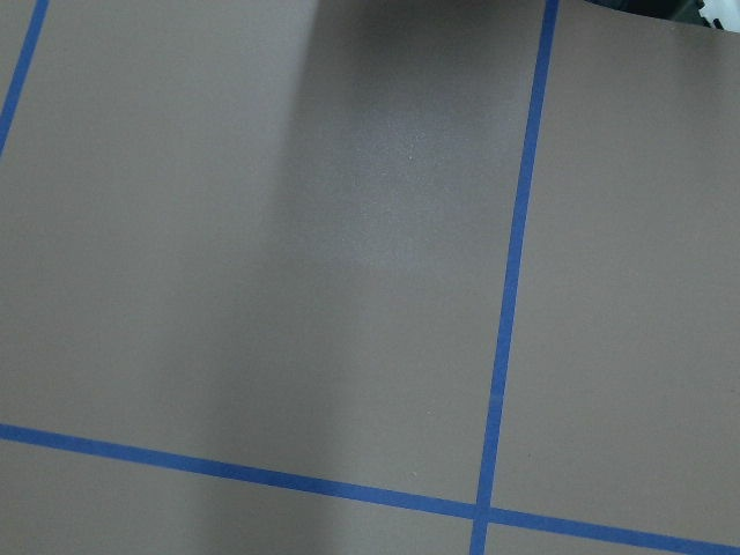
The z-distance from the camera to the point at (229, 362) is 0.381 m.
The camera sees the point at (518, 515) at a depth of 0.370 m.
The distance between the lens and the point at (332, 155) is 0.408 m.
The point at (631, 361) has a depth from the camera of 0.389 m.
As the crow flies, the point at (142, 458) to the point at (676, 296) is 0.403 m.
